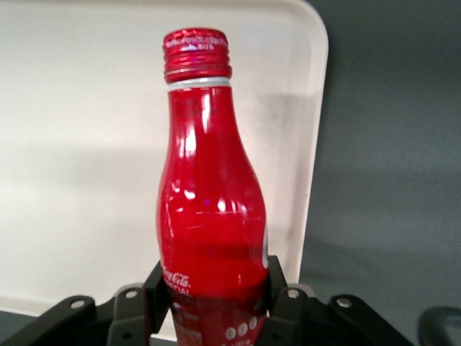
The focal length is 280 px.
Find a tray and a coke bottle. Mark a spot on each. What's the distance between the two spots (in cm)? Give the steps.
Tray: pixel (83, 108), depth ≈ 22.7 cm
Coke bottle: pixel (212, 234), depth ≈ 9.7 cm
Difference across the image ≈ 13.8 cm
Depth difference = 22.7 - 9.7 = 13.0 cm
Distance = √(difference across the image² + depth difference²) = √(13.8² + 13.0²) = 19.0 cm
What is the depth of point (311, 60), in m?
0.20
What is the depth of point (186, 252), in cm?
10.0
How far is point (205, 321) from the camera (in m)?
0.11
